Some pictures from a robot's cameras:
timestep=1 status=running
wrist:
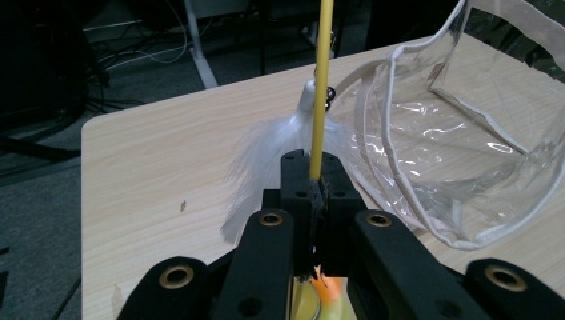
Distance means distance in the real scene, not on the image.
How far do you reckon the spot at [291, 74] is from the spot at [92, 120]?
I get 33.8cm.

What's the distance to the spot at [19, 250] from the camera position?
Estimated at 94.5cm.

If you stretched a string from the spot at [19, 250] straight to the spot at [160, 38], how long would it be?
146.8cm

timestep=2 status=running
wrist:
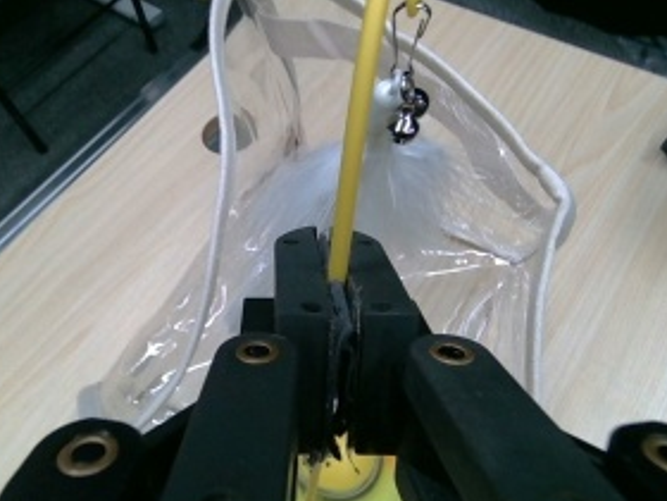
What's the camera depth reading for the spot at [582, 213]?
41.6cm, roughly.

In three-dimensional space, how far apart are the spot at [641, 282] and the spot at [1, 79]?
Around 163.4cm.

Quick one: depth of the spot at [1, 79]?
139.5cm from the camera.

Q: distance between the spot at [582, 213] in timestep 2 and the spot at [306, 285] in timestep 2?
It comes to 37.9cm.

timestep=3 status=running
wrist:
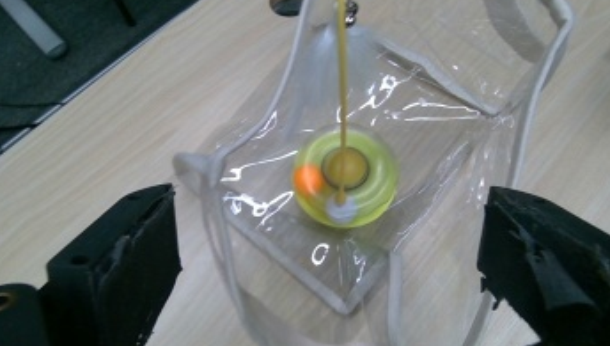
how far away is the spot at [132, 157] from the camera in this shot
Roughly 38.3cm from the viewpoint.

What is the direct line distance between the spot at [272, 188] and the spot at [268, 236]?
~4.7cm

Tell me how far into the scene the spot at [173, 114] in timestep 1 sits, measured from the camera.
The depth is 45.5cm.

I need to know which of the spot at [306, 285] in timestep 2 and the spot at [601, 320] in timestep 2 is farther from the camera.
The spot at [601, 320] in timestep 2 is the more distant one.

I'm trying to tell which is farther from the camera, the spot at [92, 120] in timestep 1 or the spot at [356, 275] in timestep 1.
The more distant is the spot at [92, 120] in timestep 1.

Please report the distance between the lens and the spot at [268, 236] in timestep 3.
Roughly 34.3cm from the viewpoint.

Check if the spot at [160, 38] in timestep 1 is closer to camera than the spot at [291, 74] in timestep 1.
No.

